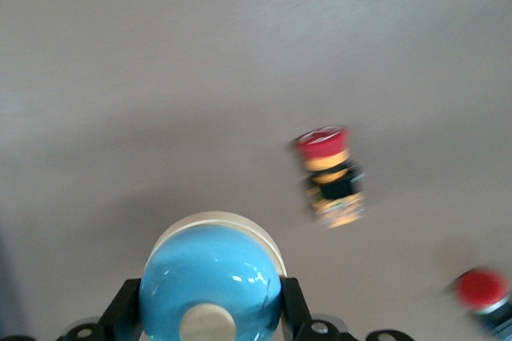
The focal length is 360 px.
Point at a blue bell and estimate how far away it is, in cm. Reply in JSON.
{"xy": [208, 295], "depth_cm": 12.6}
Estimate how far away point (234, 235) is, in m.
0.141
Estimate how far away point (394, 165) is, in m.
0.309
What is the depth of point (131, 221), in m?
0.318
